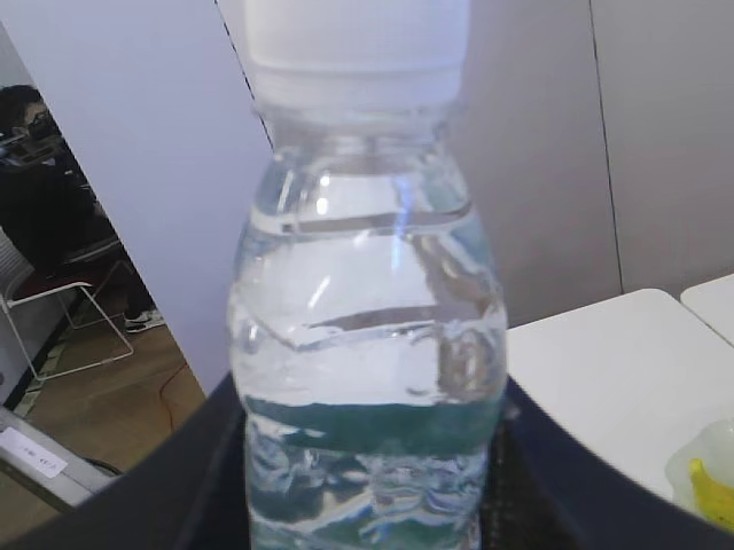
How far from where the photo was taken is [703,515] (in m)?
0.493

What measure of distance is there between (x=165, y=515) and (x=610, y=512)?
0.167ft

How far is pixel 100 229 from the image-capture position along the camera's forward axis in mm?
2629

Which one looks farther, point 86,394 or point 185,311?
point 86,394

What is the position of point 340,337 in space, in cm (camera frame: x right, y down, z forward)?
(-0.4, 1.2, 7.7)

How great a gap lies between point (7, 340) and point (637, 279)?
2450mm

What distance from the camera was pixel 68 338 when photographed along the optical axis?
9.294 feet

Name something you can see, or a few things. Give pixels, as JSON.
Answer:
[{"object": "water bottle", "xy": [367, 345]}]

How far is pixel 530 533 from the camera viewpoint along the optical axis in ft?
0.229

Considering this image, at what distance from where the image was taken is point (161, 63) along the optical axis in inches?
42.16

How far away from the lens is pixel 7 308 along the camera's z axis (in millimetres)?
2405

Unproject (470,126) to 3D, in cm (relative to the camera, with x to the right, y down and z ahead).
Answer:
(19.9, -24.6, 111.0)

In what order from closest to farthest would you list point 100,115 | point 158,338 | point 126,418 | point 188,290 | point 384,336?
point 384,336, point 100,115, point 188,290, point 126,418, point 158,338

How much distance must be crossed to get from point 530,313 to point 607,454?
2.328ft

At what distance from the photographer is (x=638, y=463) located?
24.25 inches

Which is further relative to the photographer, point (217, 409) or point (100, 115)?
point (100, 115)

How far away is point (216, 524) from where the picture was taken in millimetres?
70

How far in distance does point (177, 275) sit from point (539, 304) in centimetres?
83.0
